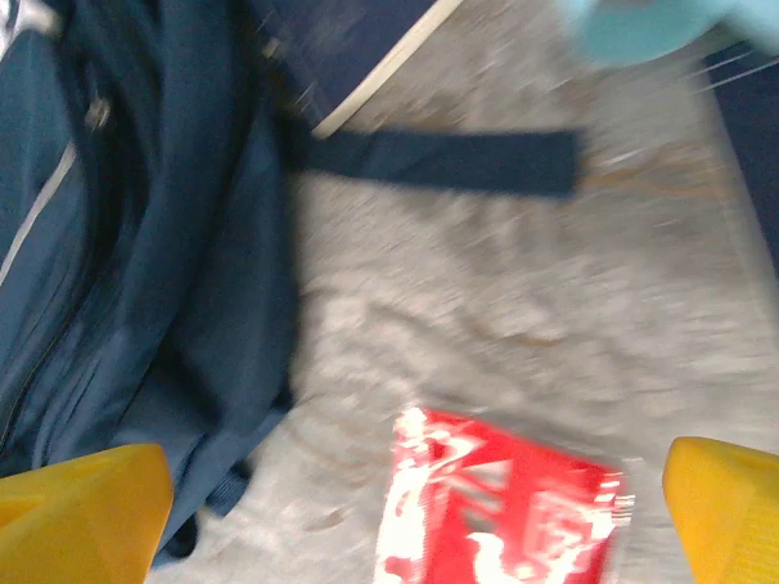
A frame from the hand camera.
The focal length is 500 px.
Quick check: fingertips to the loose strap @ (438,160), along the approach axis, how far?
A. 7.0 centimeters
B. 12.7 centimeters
B
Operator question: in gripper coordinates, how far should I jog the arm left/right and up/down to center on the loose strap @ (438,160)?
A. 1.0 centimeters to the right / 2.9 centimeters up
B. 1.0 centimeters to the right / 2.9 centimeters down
A
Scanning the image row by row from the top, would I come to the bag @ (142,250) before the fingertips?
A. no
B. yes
B
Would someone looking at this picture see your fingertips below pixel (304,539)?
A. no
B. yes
A
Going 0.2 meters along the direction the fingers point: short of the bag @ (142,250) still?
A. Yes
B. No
B
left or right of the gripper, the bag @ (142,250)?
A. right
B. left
B
